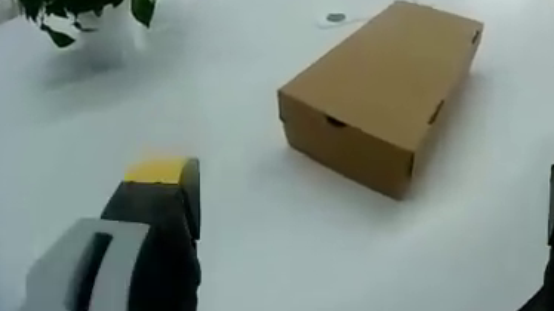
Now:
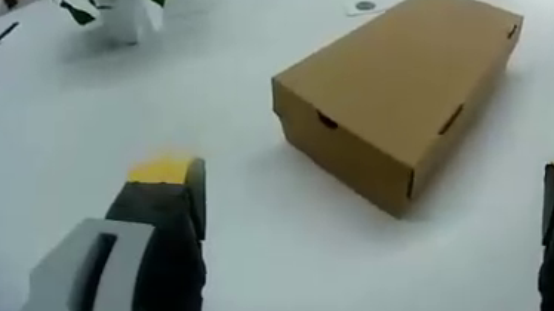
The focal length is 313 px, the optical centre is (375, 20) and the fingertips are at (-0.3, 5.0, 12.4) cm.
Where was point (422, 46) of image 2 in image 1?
[403, 55]
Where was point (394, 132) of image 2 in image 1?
[392, 125]
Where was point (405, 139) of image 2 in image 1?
[402, 130]
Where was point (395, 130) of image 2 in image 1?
[393, 124]
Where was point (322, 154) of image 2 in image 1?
[322, 153]
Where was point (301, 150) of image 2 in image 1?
[302, 151]
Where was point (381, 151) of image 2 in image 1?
[384, 142]
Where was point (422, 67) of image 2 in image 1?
[406, 72]
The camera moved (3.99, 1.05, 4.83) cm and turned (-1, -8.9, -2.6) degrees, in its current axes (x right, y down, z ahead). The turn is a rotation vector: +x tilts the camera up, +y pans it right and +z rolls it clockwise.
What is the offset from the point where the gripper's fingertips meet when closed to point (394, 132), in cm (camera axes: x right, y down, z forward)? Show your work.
Same point in image 1: (392, 125)
Lens distortion: small
Without the rotation = (392, 125) rotated by (1, 8.9, 2.6) degrees = (437, 123)
Disparity in x = 437 - 394 = 43 px
Pixels from centre = 437 - 375 = 62 px
Depth = (focal length × move right - pixels from centre × move ahead) / disparity = (313 × 3.99 - 62 × 4.83) / 43 = (1248.87 - 299.46) / 43 = 949.41 / 43 = 22.1 cm
Right of the camera ≈ 1.4 cm
Down from the camera ≈ 8.3 cm
Offset = (right, down, depth) - fingertips = (1.4, 8.3, 22.1) - (-0.3, 5.0, 12.4) = (1.7, 3.3, 9.7) cm
Would the fingertips close on that exact spot? no
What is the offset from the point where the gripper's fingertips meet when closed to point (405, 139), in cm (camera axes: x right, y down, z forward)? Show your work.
Same point in image 1: (402, 130)
Lens distortion: small
Without the rotation = (402, 130) rotated by (1, 8.9, 2.6) degrees = (447, 129)
Disparity in x = 447 - 405 = 42 px
Pixels from centre = 447 - 375 = 72 px
Depth = (focal length × move right - pixels from centre × move ahead) / disparity = (313 × 3.99 - 72 × 4.83) / 42 = (1248.87 - 347.76) / 42 = 901.11 / 42 = 21.5 cm
Right of the camera ≈ 2.1 cm
Down from the camera ≈ 8.6 cm
Offset = (right, down, depth) - fingertips = (2.1, 8.6, 21.5) - (-0.3, 5.0, 12.4) = (2.4, 3.6, 9.1) cm
Would the fingertips close on that exact spot? no
